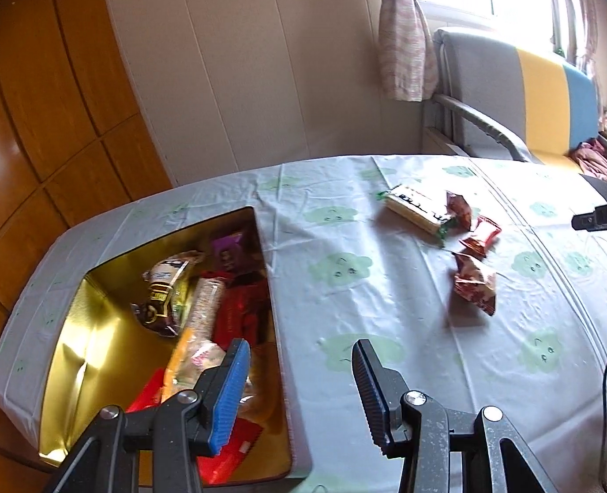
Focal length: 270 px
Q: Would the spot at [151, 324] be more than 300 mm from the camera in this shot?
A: No.
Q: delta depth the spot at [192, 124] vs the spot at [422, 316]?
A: About 998 mm further away.
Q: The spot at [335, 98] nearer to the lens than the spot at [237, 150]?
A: Yes.
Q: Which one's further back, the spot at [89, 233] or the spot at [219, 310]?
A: The spot at [89, 233].
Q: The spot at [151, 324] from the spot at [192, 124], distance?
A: The distance is about 1283 mm.
